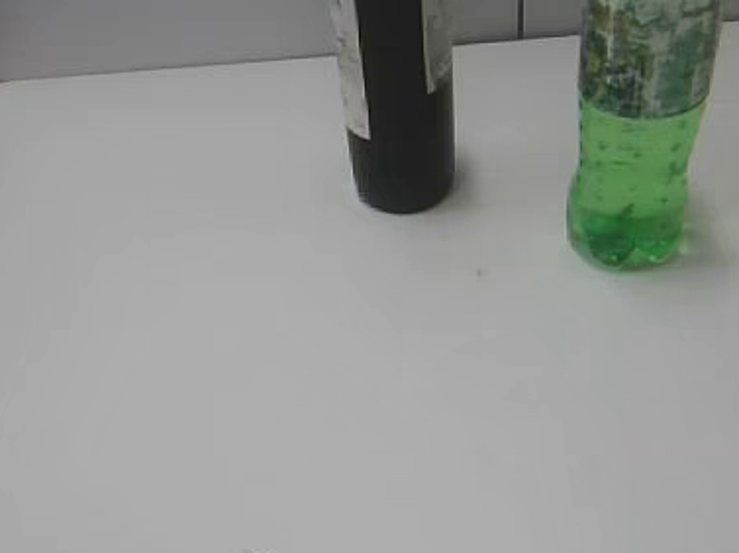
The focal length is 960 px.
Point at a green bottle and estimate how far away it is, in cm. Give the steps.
Location: (651, 2)
Edge pixels: (582, 104), (701, 112)
Apparent size = sqrt((701 - 582)^2 + (112 - 104)^2) = 119 px
Actual size: about 5.1 cm
Distance = focal length * actual size / apparent size = 960 * 5.1 / 119 = 41.1 cm
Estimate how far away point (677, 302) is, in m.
0.46
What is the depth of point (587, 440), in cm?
40.8
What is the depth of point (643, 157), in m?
0.43
